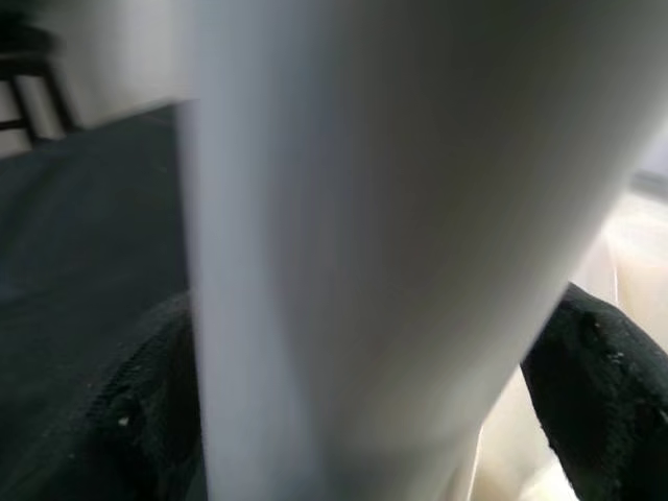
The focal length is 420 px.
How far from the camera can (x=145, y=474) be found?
0.067 metres

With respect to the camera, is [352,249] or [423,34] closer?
[352,249]

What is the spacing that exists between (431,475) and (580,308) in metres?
0.039

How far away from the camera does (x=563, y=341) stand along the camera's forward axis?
7.5 centimetres

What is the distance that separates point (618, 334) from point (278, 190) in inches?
2.39

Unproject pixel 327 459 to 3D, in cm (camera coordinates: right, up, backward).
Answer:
(-0.1, -3.3, -6.4)

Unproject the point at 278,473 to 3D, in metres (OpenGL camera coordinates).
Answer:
(-0.009, -0.038, -0.071)

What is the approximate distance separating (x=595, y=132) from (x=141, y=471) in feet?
0.325

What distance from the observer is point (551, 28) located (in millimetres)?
63

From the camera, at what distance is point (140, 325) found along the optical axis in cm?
8.0

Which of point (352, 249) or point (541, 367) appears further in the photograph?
point (541, 367)

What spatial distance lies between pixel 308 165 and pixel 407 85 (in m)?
0.019

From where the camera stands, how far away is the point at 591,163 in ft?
0.269

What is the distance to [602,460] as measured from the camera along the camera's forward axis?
2.60 inches

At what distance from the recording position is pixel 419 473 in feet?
0.228

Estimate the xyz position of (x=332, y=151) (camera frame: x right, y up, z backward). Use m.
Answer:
(0.000, 0.014, -0.065)

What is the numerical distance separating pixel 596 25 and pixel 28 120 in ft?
3.365

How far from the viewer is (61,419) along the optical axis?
0.063m

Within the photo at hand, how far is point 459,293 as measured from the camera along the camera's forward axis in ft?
0.204
